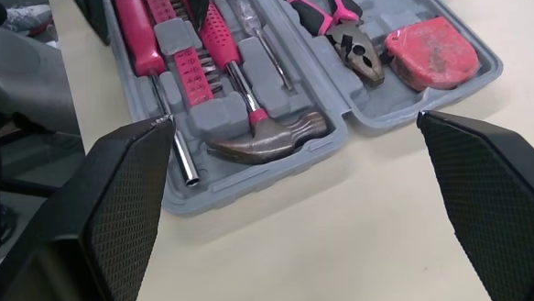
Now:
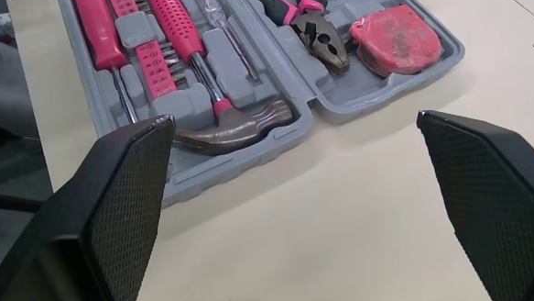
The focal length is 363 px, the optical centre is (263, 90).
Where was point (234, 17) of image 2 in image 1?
[269, 26]
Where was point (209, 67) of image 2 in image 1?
[245, 76]
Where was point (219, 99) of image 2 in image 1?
[255, 109]
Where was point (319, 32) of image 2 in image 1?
[354, 43]
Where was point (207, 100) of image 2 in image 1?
[243, 109]
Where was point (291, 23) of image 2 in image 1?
[326, 33]
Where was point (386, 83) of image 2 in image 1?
[420, 97]
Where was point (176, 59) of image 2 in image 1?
[213, 67]
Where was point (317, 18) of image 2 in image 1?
[352, 29]
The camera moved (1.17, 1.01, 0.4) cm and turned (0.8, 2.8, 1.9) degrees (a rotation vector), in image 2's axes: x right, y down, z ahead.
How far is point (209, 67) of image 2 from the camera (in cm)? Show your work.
Same point in image 1: (245, 76)
Lens distortion: small
Without the rotation = (245, 76) rotated by (-0.8, -2.8, -1.9) degrees = (227, 82)
Shift in x = 227 - 209 = 18 px
Pixels from centre = 227 - 263 = -36 px
Depth = (focal length * move right - pixels from centre * move ahead) / shift = (363 * 1.17 - (-36) * 0.4) / 18 = (424.71 - (-14.4)) / 18 = 439.11 / 18 = 24.4 cm
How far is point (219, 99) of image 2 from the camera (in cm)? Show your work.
Same point in image 1: (255, 109)
Lens distortion: small
Without the rotation = (255, 109) rotated by (-0.8, -2.8, -1.9) degrees = (238, 115)
Shift in x = 238 - 219 = 19 px
Pixels from centre = 238 - 263 = -25 px
Depth = (focal length * move right - pixels from centre * move ahead) / shift = (363 * 1.17 - (-25) * 0.4) / 19 = (424.71 - (-10)) / 19 = 434.71 / 19 = 22.9 cm
